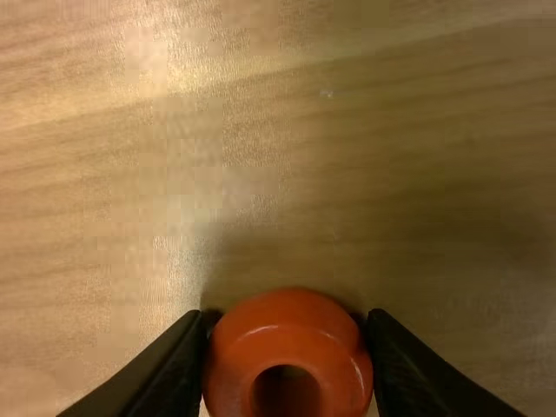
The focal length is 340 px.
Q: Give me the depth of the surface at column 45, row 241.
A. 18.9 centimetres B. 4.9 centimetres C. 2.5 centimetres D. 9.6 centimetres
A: D.
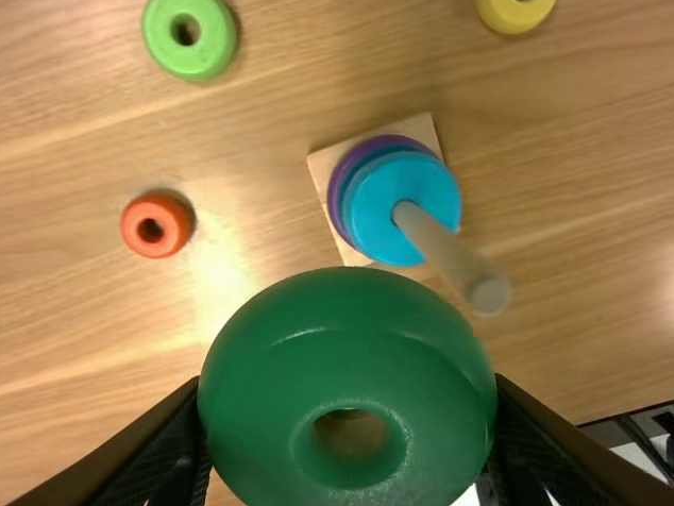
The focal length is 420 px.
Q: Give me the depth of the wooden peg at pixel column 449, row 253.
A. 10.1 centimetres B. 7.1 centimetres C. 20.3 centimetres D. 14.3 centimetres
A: D.
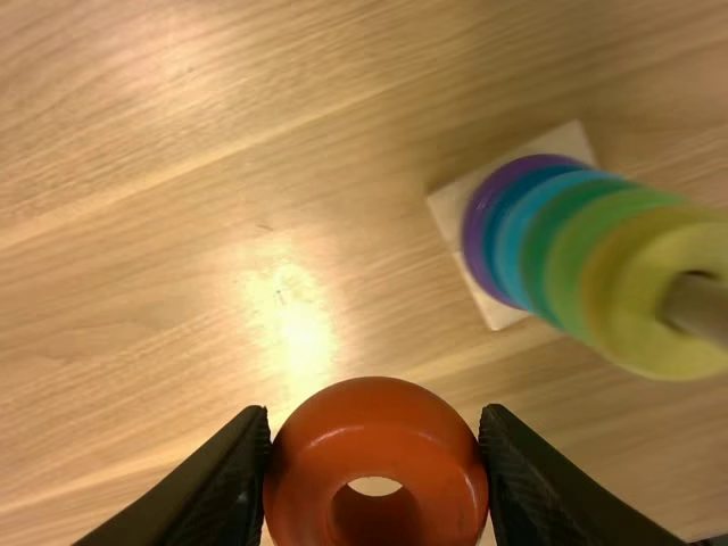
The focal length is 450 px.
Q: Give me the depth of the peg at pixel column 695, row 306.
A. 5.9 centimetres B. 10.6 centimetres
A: B.
